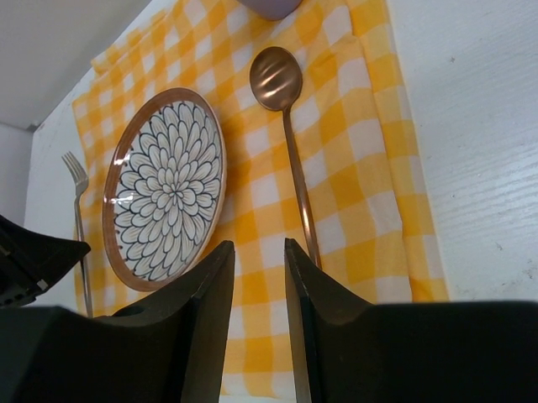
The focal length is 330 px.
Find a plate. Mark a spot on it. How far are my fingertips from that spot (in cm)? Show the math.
Where the fingertips would meet: pixel (258, 246), depth ≈ 14.9 cm
Plate: pixel (164, 189), depth ≈ 36.7 cm
Forward = object depth - fingertip depth = 36.7 - 14.9 = 21.8 cm
Right of the fingertips ≈ -11.2 cm
Down from the fingertips ≈ -3.5 cm
Total distance = sqrt(forward^2 + right^2 + down^2) = sqrt(21.8^2 + (-11.2)^2 + (-3.5)^2) = 24.8 cm
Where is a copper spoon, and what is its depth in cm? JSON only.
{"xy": [290, 143], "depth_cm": 26.7}
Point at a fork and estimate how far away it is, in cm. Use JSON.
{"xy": [81, 227], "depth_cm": 46.4}
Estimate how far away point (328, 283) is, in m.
0.09
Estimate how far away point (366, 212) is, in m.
0.20
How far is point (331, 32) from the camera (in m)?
0.24
